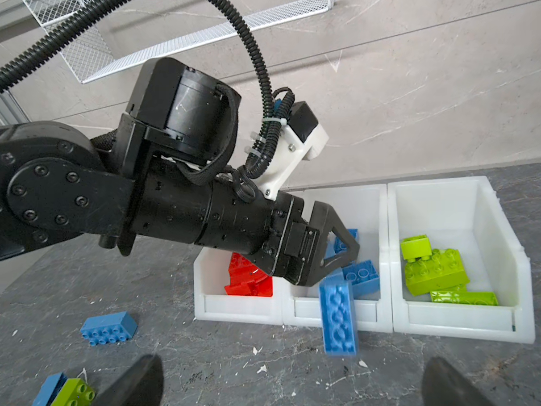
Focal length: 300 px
If someone pokes the left side of the blue brick at 108,328 from the camera's perspective, does it slide closer or farther with respect to the lime green brick at 465,293?
(1) closer (2) farther
Answer: (1)
On which side should I place a label so it stays clear of the blue brick at 108,328, right or left?
(1) left (2) right
Answer: (2)
Suppose the planner flips the frame vertically. Which side, right or left, holds the lime green brick at 465,293?
(1) right (2) left
Answer: (1)
